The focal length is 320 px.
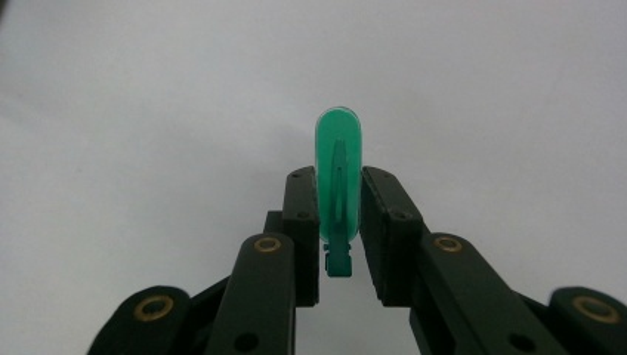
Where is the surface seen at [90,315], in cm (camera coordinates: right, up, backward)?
(-11.0, -6.9, -15.8)

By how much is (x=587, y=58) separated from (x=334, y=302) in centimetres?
15.6

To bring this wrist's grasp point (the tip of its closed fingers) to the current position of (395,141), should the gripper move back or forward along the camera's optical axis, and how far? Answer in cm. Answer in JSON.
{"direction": "forward", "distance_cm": 3.4}

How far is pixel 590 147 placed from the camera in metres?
0.14

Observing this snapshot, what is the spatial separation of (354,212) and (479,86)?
0.313 ft

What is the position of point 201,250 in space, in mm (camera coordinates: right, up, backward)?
(-53, -35, -153)

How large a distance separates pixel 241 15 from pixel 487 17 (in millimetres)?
112

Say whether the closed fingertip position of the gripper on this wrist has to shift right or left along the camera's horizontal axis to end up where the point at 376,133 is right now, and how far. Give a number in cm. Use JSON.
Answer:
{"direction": "right", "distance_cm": 2.0}

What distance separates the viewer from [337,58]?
14.8 cm

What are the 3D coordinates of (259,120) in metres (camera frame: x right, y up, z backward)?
(-0.025, 0.027, -0.151)

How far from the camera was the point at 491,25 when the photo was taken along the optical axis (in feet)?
0.47

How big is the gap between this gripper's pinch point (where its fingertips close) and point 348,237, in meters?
0.02

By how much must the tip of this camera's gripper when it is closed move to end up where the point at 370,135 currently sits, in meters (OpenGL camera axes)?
(0.017, 0.026, -0.034)

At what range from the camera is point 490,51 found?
14.3 cm

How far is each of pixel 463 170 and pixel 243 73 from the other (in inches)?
4.36

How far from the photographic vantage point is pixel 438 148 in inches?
5.69

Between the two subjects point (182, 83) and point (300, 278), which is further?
point (182, 83)

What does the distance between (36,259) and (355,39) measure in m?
0.19

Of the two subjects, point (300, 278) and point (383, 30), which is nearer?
point (300, 278)

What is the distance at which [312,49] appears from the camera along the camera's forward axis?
5.87 inches

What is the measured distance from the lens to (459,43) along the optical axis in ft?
0.47

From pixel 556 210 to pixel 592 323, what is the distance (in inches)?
4.25

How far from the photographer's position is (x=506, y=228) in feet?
0.47

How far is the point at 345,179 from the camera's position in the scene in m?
0.09

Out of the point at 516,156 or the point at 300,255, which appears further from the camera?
the point at 516,156
